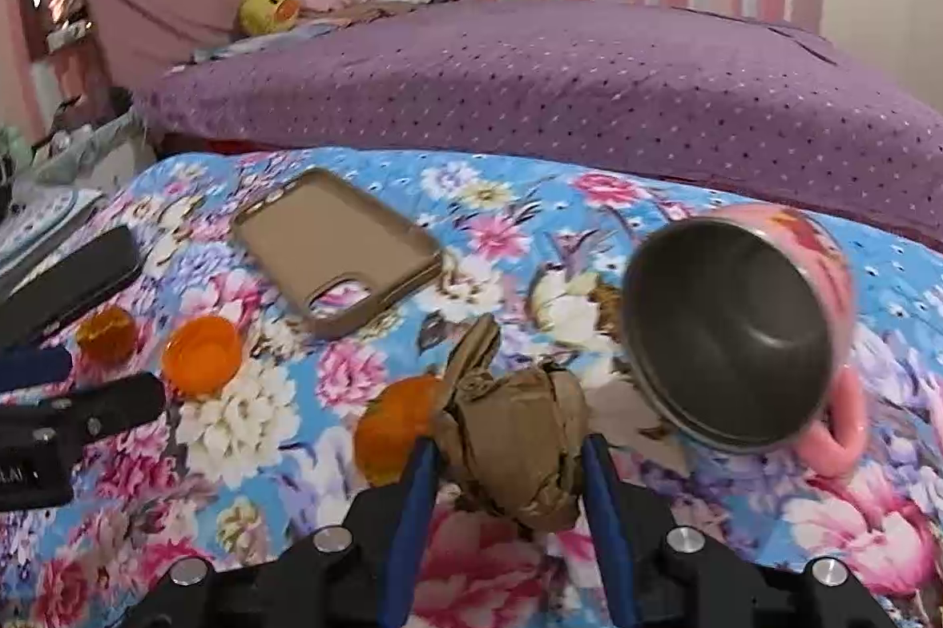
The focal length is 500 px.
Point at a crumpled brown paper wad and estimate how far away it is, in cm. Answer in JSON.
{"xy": [513, 434], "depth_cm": 10.8}
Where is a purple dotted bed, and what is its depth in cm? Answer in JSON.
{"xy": [586, 98], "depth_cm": 74.2}
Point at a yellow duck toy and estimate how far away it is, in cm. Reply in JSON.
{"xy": [269, 10], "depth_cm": 138.3}
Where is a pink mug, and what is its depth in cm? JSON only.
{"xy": [742, 338], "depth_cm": 16.5}
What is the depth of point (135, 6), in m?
1.01
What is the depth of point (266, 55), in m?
1.09
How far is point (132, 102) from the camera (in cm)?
104.6
